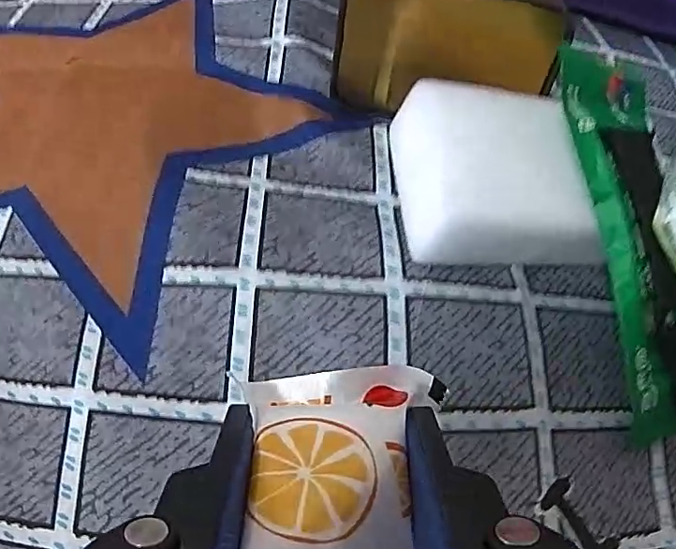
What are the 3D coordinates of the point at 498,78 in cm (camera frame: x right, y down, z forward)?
(5.9, -7.2, 19.6)

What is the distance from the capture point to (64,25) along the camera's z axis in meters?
0.226

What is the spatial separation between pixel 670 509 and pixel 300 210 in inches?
6.03

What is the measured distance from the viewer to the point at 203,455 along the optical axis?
0.462 ft

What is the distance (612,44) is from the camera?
27.5cm

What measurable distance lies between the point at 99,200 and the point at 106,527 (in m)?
0.103

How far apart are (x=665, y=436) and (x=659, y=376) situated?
19 millimetres

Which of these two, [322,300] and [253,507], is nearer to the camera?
[253,507]

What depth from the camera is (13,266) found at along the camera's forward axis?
160mm

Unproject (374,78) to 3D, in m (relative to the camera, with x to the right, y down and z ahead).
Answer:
(0.014, -0.071, 0.201)

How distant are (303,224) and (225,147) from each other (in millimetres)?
43

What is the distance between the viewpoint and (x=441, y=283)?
0.173m

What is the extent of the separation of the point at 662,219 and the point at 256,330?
0.404 ft

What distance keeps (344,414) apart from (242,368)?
5.0 cm

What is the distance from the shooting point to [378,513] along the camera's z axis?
0.322ft

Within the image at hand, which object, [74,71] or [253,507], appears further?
[74,71]

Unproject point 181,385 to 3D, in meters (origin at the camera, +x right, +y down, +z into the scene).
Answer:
(-0.042, 0.030, 0.149)

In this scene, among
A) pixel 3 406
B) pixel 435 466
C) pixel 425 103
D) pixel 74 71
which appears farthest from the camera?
pixel 74 71

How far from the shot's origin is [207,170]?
0.189m

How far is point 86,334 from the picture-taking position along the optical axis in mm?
152

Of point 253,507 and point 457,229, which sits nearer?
point 253,507

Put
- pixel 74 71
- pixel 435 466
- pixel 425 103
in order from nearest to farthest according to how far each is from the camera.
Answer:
pixel 435 466, pixel 425 103, pixel 74 71

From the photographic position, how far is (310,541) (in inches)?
3.70
